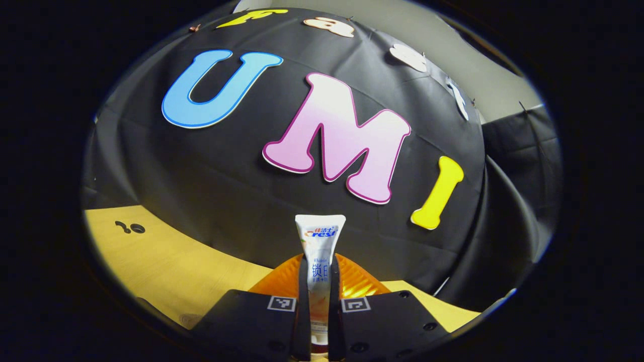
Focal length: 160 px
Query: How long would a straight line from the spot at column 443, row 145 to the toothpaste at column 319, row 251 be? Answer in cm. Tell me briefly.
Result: Around 62.2 cm, point to point.
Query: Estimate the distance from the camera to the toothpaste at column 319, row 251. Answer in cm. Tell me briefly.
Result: It's 12.1 cm away.
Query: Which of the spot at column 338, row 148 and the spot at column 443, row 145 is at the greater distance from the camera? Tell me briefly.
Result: It would be the spot at column 443, row 145.
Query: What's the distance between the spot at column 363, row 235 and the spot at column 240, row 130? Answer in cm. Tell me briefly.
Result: It comes to 45.1 cm.
